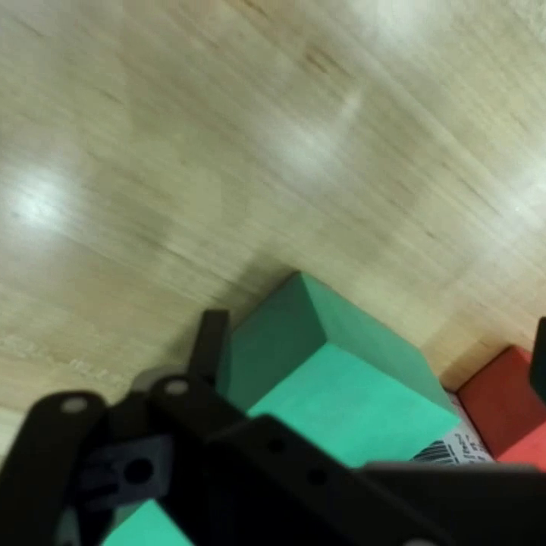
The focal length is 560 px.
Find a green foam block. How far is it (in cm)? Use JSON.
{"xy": [323, 370], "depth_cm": 17.2}
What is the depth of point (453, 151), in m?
0.179
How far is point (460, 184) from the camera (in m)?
0.187
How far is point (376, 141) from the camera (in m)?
0.172
